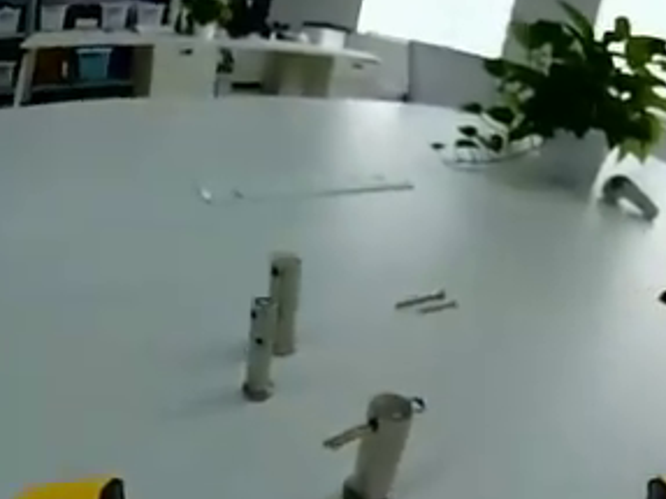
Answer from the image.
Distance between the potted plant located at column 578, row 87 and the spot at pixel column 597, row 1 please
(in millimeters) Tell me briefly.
Around 2046 millimeters, point to point.
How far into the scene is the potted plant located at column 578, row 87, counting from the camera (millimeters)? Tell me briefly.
Roughly 799 millimeters.
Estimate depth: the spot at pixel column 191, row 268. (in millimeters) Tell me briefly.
Around 397 millimeters.
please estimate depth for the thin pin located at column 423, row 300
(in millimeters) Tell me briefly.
It's 404 millimeters away.
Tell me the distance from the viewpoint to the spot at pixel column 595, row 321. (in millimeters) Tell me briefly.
Its depth is about 413 millimeters.
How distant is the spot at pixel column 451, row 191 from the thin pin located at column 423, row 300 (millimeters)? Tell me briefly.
Just about 328 millimeters.
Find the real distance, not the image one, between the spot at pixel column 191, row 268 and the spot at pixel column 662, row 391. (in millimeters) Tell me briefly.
Somewhere around 407 millimeters.
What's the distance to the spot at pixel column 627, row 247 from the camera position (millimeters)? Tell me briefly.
Roughly 625 millimeters from the viewpoint.
